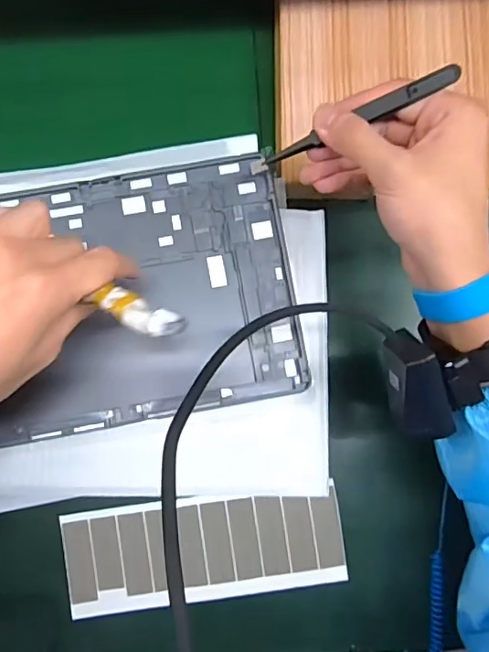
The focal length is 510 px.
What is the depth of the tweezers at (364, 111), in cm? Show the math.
Edge pixels: (263, 164), (462, 71)
True size parallel to the image plane ≈ 12.8 cm
Size in the image = √((462 - 263)² + (164 - 71)²) = 220 px
Depth = focal length · true size / size in the image = 510 · 12.8 / 220 = 29.7 cm
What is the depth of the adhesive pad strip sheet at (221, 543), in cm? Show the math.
Edge pixels: (66, 568), (342, 530)
True size parallel to the image plane ≈ 22.2 cm
Size in the image = √((342 - 66)² + (568 - 530)²) = 279 px
Depth = focal length · true size / size in the image = 510 · 22.2 / 279 = 40.6 cm
